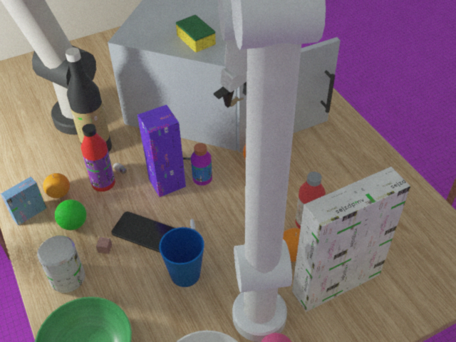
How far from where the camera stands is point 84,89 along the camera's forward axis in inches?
51.46

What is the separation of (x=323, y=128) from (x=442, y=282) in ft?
1.677

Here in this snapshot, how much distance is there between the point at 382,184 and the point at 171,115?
0.485 metres

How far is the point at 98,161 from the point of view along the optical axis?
1.301 meters

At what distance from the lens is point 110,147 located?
4.810 ft

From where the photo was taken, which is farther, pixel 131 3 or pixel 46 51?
pixel 131 3

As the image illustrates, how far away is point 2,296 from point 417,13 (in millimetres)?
2708

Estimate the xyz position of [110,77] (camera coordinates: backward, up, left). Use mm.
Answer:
(-1673, 275, 345)

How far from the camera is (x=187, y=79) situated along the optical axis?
134.1 centimetres

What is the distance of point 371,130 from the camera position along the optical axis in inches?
59.36

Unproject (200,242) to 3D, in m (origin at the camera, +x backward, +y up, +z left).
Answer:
(-1.162, -0.146, 0.056)

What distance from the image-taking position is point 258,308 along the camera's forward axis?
1058 millimetres

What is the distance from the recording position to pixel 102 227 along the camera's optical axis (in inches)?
51.42

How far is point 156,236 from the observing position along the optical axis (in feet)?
4.192

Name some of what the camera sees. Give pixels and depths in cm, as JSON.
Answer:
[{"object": "cup", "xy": [182, 251], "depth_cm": 121.4}, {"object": "box", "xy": [162, 149], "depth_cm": 125.9}]

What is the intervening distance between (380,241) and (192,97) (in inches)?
22.36

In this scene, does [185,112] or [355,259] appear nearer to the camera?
[355,259]
